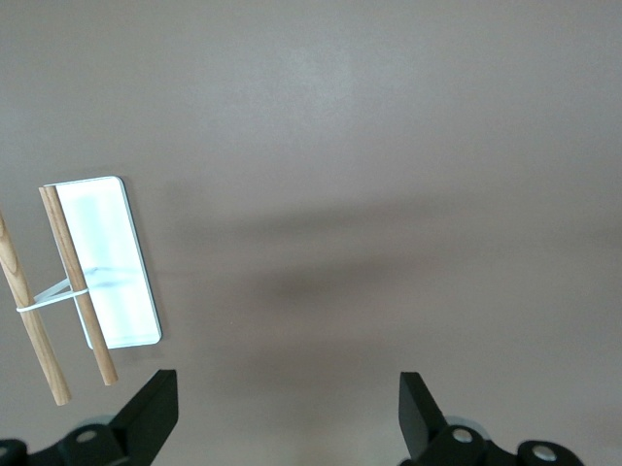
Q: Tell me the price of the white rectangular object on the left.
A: Can't tell from the photo
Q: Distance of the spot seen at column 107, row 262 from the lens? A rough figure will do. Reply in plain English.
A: The scene depth at the spot seen at column 107, row 262 is 20 inches.
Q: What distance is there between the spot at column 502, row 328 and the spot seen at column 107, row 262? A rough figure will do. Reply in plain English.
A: The spot at column 502, row 328 and the spot seen at column 107, row 262 are 22 inches apart.
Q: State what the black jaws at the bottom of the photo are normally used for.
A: They are normally used for gripping and holding objects.
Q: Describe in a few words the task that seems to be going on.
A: Possibly approaching an object to grasp it
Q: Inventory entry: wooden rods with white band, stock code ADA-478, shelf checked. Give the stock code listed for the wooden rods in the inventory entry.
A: The stock code listed is ADA-478.
